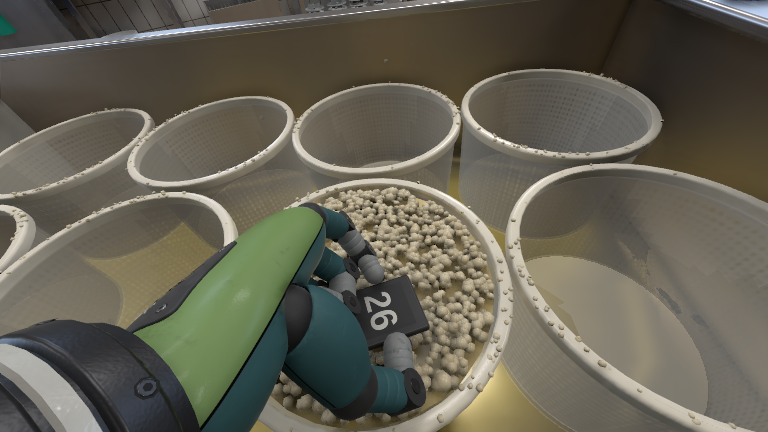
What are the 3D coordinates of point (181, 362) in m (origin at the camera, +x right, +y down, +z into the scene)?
(-0.045, 0.032, 0.063)

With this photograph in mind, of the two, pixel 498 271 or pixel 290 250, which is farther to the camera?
pixel 498 271

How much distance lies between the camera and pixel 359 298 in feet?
0.606

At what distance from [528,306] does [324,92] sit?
45.0cm

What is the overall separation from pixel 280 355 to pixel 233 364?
1.5 cm

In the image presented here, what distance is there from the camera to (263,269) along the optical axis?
0.297ft

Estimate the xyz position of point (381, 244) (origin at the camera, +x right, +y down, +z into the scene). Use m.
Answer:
(-0.002, 0.024, 0.241)

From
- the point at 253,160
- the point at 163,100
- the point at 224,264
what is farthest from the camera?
the point at 163,100

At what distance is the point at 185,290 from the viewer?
3.17 inches

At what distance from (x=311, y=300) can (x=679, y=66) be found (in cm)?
47.6

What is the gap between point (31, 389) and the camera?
44 millimetres

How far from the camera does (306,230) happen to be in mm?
117

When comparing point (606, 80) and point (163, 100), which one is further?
point (163, 100)

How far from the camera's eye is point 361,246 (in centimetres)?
18.9

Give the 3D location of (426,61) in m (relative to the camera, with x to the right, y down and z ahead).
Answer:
(0.067, -0.244, 0.452)

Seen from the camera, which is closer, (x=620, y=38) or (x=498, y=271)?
(x=498, y=271)

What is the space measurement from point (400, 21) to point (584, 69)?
303 mm

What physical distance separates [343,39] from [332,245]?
13.62 inches

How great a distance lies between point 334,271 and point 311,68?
1.348ft

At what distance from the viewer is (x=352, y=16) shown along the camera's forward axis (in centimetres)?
40.8

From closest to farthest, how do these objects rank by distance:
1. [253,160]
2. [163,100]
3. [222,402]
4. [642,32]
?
[222,402] < [253,160] < [642,32] < [163,100]

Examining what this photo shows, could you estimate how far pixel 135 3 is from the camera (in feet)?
8.067

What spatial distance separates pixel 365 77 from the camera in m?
0.472
